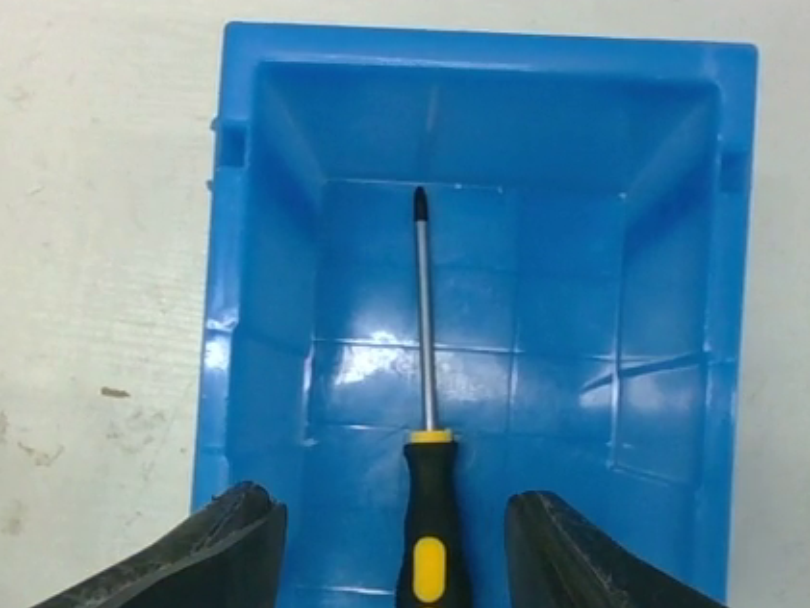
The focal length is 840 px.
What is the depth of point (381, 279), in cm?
34.6
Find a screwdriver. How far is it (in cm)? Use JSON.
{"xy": [431, 447], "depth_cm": 33.0}
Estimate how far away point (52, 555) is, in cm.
35.2
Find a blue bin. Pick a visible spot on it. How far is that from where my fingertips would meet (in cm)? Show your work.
Where the fingertips would meet: at (388, 503), depth: about 14.9 cm
Blue bin: at (231, 324), depth: about 23.8 cm
Ahead = object depth - fingertip depth = 23.8 - 14.9 = 8.9 cm
Right of the fingertips: about -4.6 cm
Down from the fingertips: about -4.0 cm
Total distance = sqrt(ahead^2 + right^2 + down^2) = sqrt(8.9^2 + (-4.6)^2 + (-4.0)^2) = 10.8 cm
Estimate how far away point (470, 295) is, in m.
0.345
